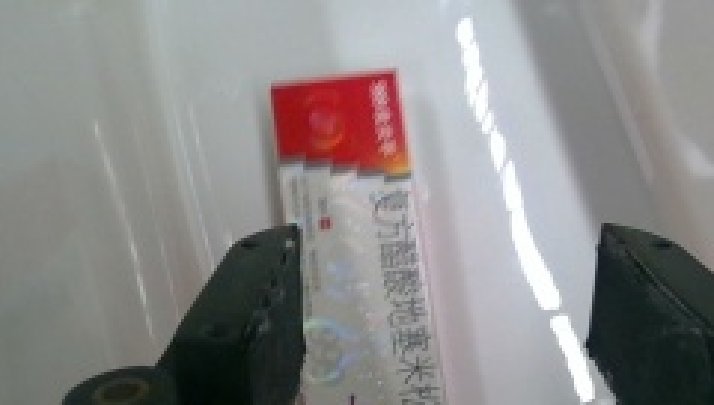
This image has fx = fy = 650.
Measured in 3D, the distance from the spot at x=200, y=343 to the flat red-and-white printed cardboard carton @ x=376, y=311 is 0.118 meters.
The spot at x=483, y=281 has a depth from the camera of 0.212 meters.
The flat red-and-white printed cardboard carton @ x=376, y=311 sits 0.186 meters from the camera.
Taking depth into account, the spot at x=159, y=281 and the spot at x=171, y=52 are 0.081 meters apart.
